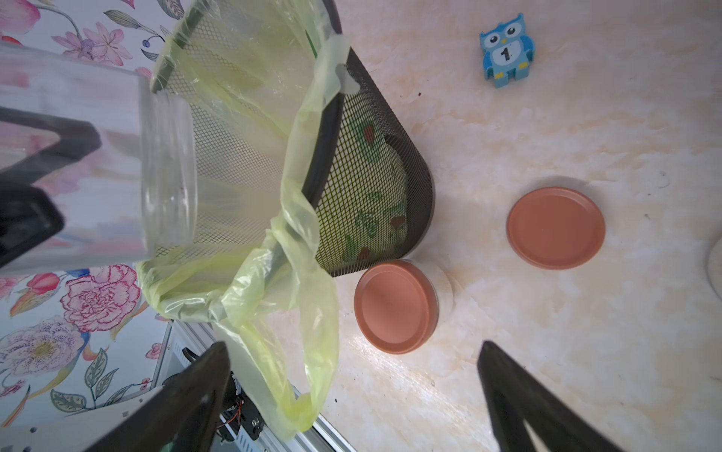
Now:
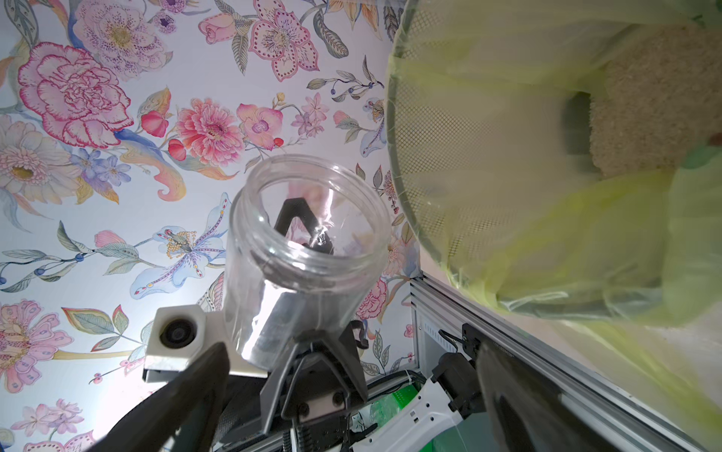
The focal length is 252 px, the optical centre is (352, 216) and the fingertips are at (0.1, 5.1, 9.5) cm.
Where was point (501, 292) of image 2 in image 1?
[168, 295]
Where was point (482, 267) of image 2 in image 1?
[173, 270]
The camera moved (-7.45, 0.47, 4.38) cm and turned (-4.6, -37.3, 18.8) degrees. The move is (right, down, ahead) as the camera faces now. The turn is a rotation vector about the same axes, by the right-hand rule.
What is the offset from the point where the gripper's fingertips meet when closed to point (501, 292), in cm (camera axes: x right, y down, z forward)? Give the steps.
Same point in image 1: (168, 295)
Lens distortion: small
Without the rotation = (168, 295) rotated by (4.6, 37.3, -18.8) degrees = (380, 282)
Shift in x = 380 - 501 = -121 px
Pixels from centre = 380 - 352 = 28 px
Depth = (focal length · move right - pixels from centre · move ahead) / shift = (252 · (-7.45) - 28 · 4.38) / (-121) = (-1877.4 - 122.64) / (-121) = -2000.04 / (-121) = 16.5 cm
Right of the camera ≈ 9.7 cm
Down from the camera ≈ 4.6 cm
From the fingertips = (right, down, depth) - fingertips = (9.7, 4.6, 16.5) - (0.1, 5.1, 9.5) = (9.6, -0.5, 7.0) cm
Would the fingertips close on that exact spot? no
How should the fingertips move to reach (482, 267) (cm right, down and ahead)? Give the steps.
Same point in image 1: (173, 270)
Lens distortion: small
Without the rotation = (173, 270) rotated by (4.6, 37.3, -18.8) degrees = (377, 262)
Shift in x = 377 - 482 = -105 px
Pixels from centre = 377 - 352 = 25 px
Depth = (focal length · move right - pixels from centre · move ahead) / shift = (252 · (-7.45) - 25 · 4.38) / (-105) = (-1877.4 - 109.5) / (-105) = -1986.9 / (-105) = 18.9 cm
Right of the camera ≈ 9.7 cm
Down from the camera ≈ 3.6 cm
From the fingertips = (right, down, depth) - fingertips = (9.7, 3.6, 18.9) - (0.1, 5.1, 9.5) = (9.6, -1.5, 9.4) cm
Would the fingertips close on that exact spot? no
